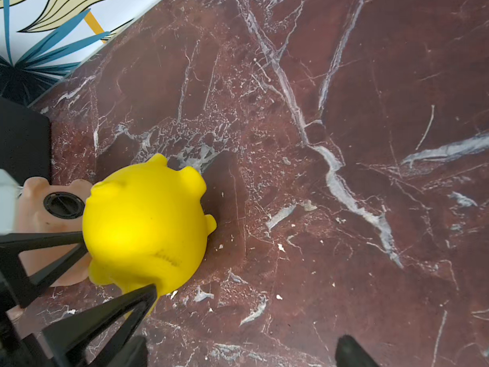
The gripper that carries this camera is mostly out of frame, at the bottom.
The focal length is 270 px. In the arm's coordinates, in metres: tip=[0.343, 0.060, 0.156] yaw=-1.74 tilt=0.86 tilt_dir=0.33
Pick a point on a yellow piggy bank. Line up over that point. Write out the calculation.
Yellow piggy bank: pixel (148, 227)
Spot straight below the gripper: (328, 308)
Error right in the image ≈ -0.109 m
Error up in the image ≈ 0.055 m
Image right, in the arm's axes = (cos(yaw), sin(yaw)) = (cos(-1.74), sin(-1.74)) = (-0.168, -0.986)
Image up, in the arm's axes = (-sin(yaw), cos(yaw)) = (0.986, -0.168)
Move = error right × image right + error up × image up = -0.109 × (-0.168, -0.986) + 0.055 × (0.986, -0.168) = (0.073, 0.098) m
New position = tip + move = (0.343, 0.060) + (0.073, 0.098) = (0.416, 0.158) m
Distance to move = √(0.073² + 0.098²) = 0.122 m
Lined up to begin with (within 0.02 m)? 0.122 ≥ 0.02, so no
